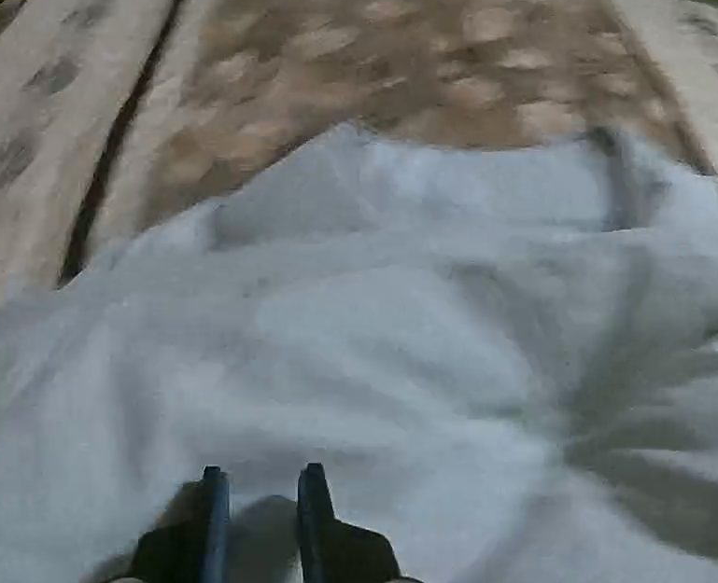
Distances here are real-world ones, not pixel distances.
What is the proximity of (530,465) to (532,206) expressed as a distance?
0.156 m

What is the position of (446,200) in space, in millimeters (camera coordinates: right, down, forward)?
(43, -45, 278)

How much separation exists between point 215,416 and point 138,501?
28mm

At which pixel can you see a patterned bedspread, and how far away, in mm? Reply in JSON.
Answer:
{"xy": [333, 29], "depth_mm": 425}

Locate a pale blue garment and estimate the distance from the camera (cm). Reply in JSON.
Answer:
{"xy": [445, 383], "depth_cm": 16.1}

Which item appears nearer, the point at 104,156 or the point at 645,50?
the point at 104,156

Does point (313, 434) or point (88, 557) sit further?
point (313, 434)

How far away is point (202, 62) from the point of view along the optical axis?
0.401 meters

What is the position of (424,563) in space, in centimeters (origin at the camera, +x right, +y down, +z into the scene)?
(1.8, 6.6, 13.0)

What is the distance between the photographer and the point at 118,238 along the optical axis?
30.3 centimetres

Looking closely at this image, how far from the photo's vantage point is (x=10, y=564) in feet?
0.349

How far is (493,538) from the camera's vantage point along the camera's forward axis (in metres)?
0.140

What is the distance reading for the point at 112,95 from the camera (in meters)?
0.378

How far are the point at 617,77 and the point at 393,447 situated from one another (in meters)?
0.400

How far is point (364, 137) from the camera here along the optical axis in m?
0.291

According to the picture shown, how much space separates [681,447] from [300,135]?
27.9 centimetres

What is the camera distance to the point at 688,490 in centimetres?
13.9

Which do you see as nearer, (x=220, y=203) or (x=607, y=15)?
(x=220, y=203)

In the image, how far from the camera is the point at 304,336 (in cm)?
15.1
